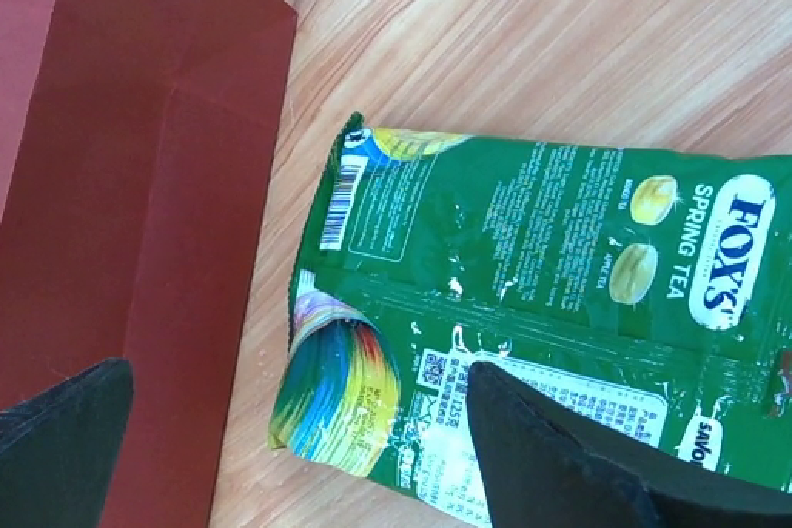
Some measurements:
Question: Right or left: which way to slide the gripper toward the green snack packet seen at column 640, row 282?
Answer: Right.

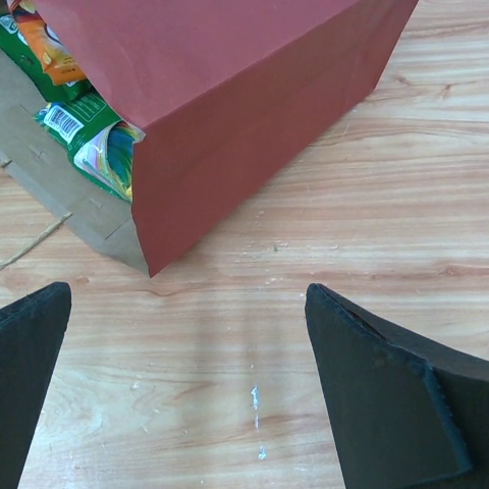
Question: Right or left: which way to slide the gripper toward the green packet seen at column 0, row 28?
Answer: Left.

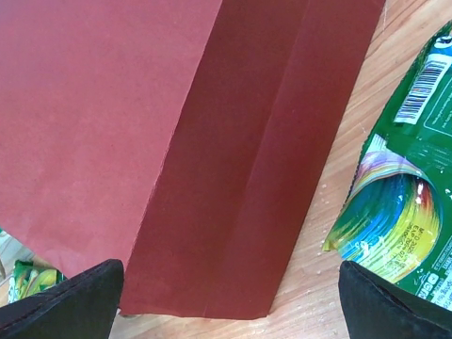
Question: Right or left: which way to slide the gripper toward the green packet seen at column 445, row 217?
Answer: Right.

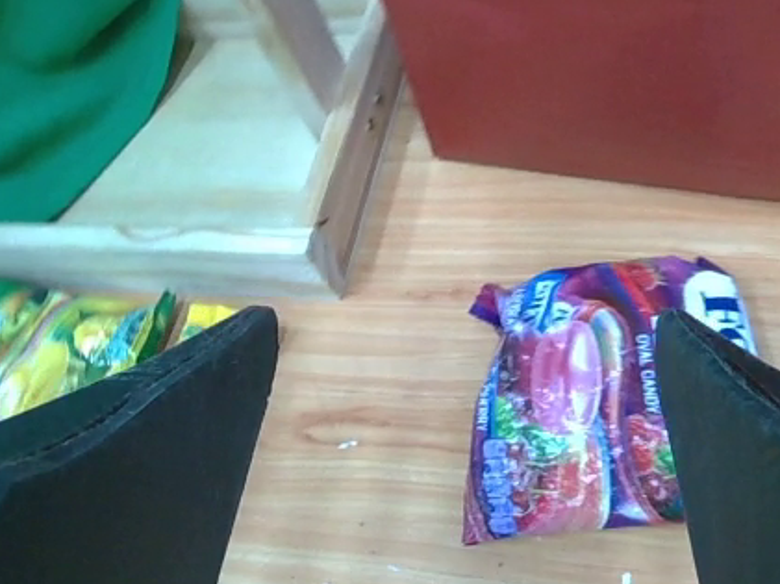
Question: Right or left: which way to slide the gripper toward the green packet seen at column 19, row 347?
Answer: Left.

